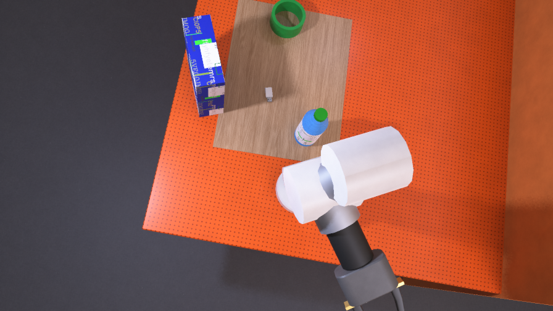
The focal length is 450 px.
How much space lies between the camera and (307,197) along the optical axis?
70.5 centimetres

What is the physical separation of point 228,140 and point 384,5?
2.028 feet

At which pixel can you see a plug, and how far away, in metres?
(268, 94), 1.203 metres

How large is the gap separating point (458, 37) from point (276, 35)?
1.778ft

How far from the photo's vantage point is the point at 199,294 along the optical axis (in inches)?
66.42

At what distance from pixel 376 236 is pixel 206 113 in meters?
0.540

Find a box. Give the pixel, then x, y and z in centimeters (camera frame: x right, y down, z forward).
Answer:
(204, 65), at (-15.6, -19.6, 97.8)

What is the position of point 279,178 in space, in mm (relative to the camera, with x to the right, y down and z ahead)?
(9, 58, 1132)

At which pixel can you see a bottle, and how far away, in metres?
(311, 126), 1.056 metres

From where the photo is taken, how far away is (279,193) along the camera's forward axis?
1122 millimetres

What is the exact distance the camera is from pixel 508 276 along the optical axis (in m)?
1.163

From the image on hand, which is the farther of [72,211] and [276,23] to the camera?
[72,211]

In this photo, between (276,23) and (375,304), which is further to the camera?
(375,304)

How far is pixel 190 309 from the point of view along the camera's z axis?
167.1 cm

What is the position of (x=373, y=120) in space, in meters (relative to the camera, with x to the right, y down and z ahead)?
(0.265, -0.097, 1.237)

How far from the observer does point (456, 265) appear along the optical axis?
3.862 feet

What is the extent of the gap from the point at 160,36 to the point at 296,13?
2.748 ft

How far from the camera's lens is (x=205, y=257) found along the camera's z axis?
171.9cm

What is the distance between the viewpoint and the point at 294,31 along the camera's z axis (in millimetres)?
1225

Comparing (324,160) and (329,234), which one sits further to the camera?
(329,234)
